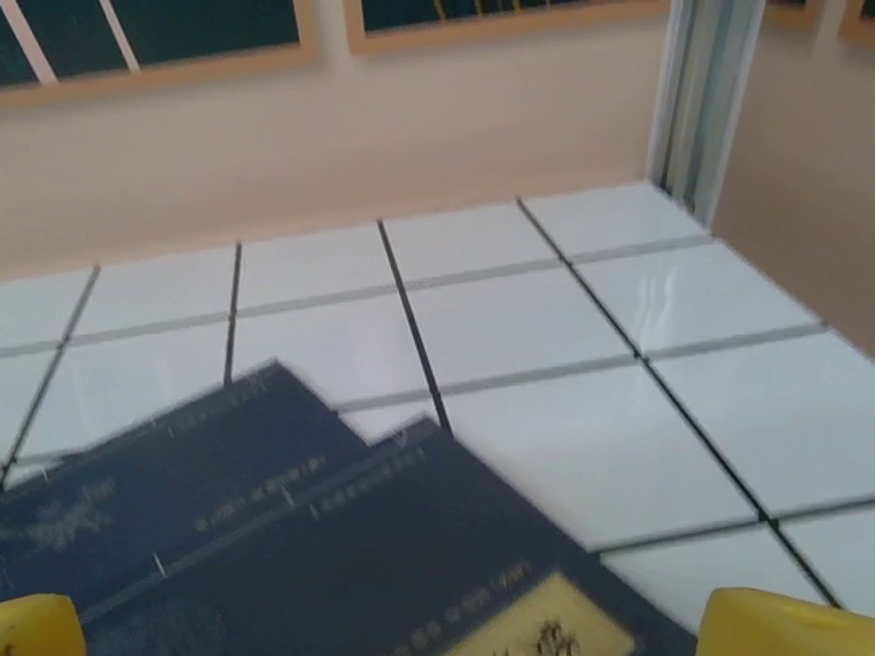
hand lateral shift for the navy book seen at [402, 619]	0.2 inches right
the navy book seen at [402, 619] z distance from camera	7.5 inches
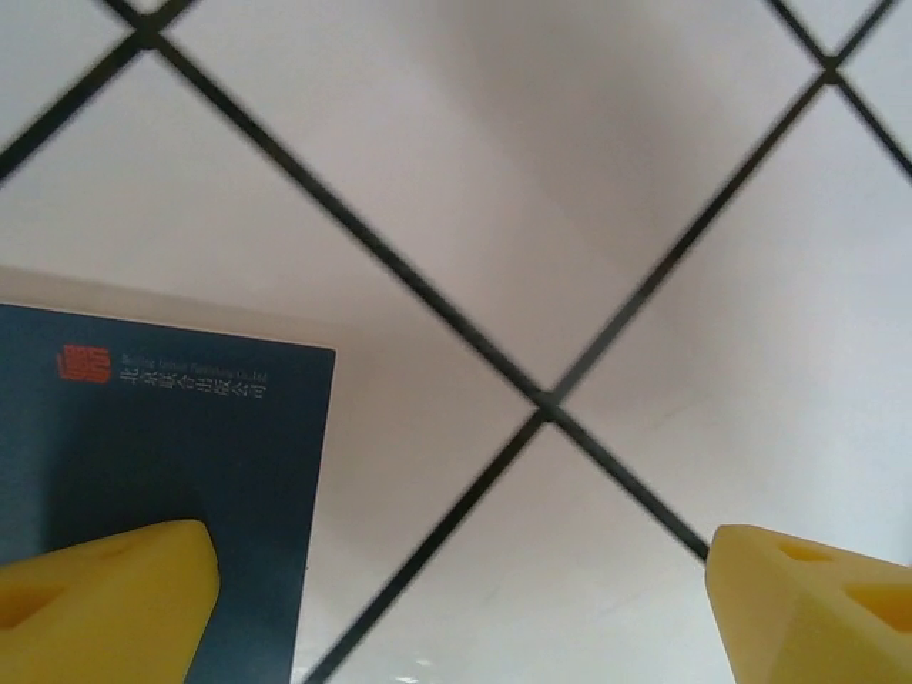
hand lateral shift for the navy book	2.2 inches left
the navy book z distance from camera	3.8 inches
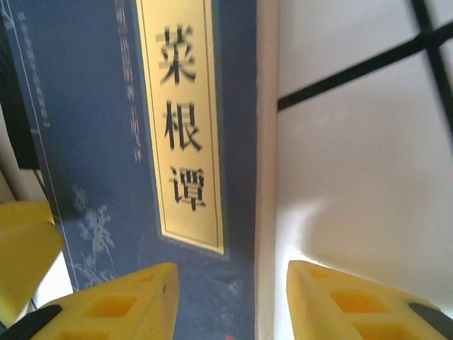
hand lateral shift for the yellow label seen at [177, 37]	0.7 inches left
the yellow label z distance from camera	3.5 inches
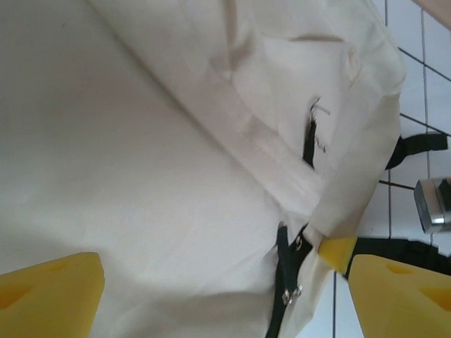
hand lateral shift for the bag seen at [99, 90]	3.0 inches left
the bag z distance from camera	6.9 inches
